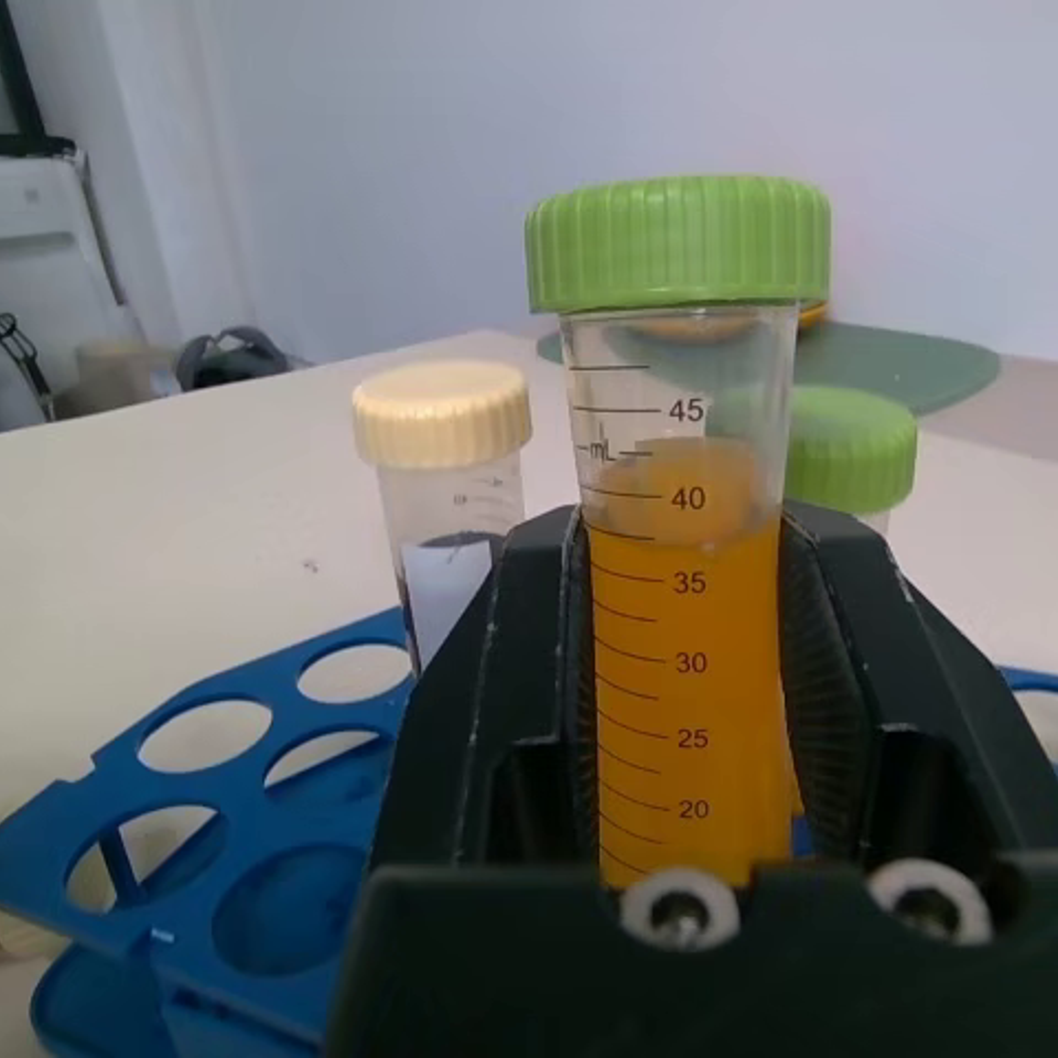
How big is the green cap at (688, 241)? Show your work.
True span ≈ 3.0 cm
Endpoints: (528, 249), (829, 234)
Apparent span = sqrt((829 - 528)^2 + (249 - 234)^2) = 301 px
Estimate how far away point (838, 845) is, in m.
0.073
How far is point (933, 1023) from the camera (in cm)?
4.8
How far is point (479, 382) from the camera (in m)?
0.158
